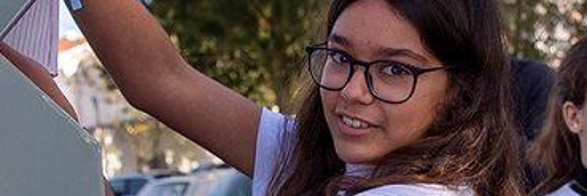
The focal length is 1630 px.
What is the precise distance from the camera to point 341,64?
6.90 feet

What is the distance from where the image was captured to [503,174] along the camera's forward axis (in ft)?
7.17

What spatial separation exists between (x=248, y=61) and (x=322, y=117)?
1928cm

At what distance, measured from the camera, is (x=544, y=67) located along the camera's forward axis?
5.51 meters

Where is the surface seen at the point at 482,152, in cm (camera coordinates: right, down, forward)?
(25, 7, 214)

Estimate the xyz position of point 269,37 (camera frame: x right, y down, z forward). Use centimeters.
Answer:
(-28, -71, 1904)

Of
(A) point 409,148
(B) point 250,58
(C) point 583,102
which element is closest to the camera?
(A) point 409,148

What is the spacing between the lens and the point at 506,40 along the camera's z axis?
7.66ft

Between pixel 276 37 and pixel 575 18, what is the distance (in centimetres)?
376

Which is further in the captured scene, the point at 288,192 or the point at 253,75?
the point at 253,75

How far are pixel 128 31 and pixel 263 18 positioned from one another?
54.1 ft

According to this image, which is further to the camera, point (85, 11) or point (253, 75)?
point (253, 75)

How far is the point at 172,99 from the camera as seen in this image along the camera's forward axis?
2355mm

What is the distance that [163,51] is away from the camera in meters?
2.34

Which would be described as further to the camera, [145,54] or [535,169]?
[535,169]

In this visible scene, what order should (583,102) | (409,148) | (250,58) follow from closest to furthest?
(409,148) < (583,102) < (250,58)

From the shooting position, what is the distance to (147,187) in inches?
938

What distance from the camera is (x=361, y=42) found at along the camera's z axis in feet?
6.83

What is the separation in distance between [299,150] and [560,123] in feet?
6.83

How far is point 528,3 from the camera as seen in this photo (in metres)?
17.9

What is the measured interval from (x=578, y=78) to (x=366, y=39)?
212cm

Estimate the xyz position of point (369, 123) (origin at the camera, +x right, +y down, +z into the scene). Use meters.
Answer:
(0.10, 0.03, 2.08)

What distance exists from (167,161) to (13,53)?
7482 cm
